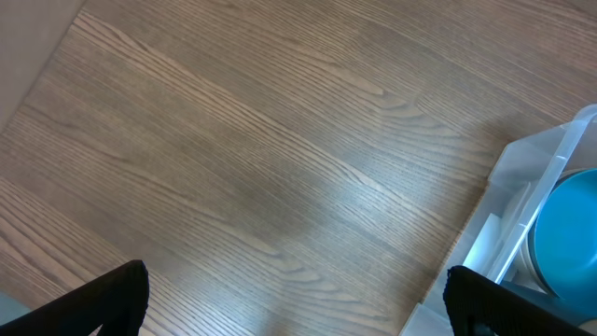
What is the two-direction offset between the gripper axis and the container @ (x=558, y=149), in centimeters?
Right: 27.1cm, down: 4.8cm.
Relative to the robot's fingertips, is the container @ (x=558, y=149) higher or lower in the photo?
Higher.
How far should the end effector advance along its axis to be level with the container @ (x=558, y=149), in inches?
8.7in.
